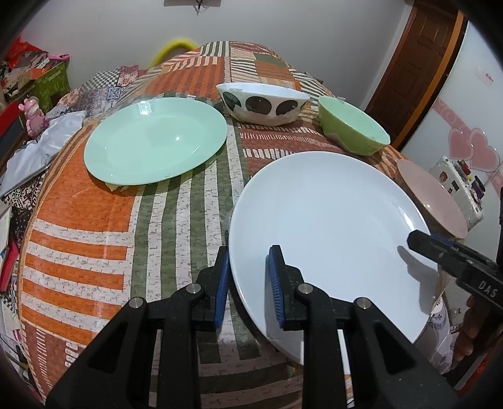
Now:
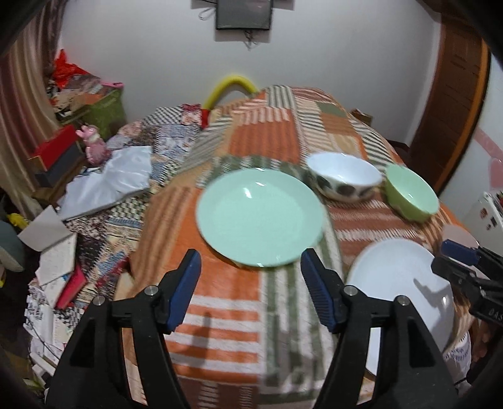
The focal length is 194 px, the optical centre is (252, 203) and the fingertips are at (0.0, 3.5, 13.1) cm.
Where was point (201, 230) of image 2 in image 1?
[84, 156]
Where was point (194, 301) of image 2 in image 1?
[56, 233]
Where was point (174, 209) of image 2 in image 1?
[72, 145]
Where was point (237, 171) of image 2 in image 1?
[139, 101]
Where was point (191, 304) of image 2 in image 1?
[52, 237]
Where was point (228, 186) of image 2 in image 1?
[127, 115]
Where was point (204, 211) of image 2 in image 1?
[93, 139]
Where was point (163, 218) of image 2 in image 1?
[61, 155]
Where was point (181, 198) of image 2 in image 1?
[81, 135]
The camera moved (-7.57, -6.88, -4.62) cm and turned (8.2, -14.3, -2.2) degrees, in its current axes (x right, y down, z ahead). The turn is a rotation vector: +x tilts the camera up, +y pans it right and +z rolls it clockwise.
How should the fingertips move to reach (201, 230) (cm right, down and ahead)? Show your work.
Match in image 1: (84, 156)
Lens distortion: too large to triangulate
Estimated depth ~ 24.6 cm
Right of the camera ~ -6.6 cm
Down from the camera ~ 3.5 cm
From the fingertips = (right, down, depth) - fingertips = (-6.6, 3.5, 24.6) - (0.0, 3.5, 13.1) = (-6.6, 0.0, 11.5) cm
Between the fingers? no
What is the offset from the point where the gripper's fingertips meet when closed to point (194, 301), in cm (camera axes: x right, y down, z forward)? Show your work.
Match in image 1: (56, 233)
Lens distortion: too large to triangulate
Estimated depth ~ 18.7 cm
Right of the camera ~ -6.4 cm
Down from the camera ~ 10.8 cm
From the fingertips = (right, down, depth) - fingertips = (-6.4, 10.8, 18.7) - (0.0, 3.5, 13.1) = (-6.4, 7.3, 5.6) cm
Between the fingers? no
